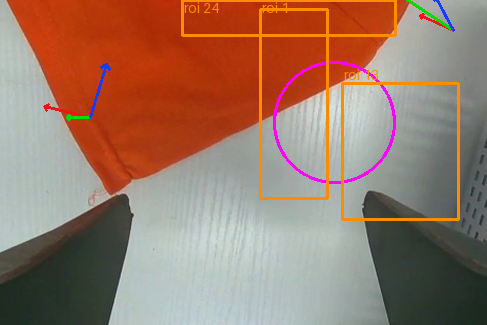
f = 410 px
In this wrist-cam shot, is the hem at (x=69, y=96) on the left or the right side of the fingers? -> left
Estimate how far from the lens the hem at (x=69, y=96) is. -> 0.254 meters
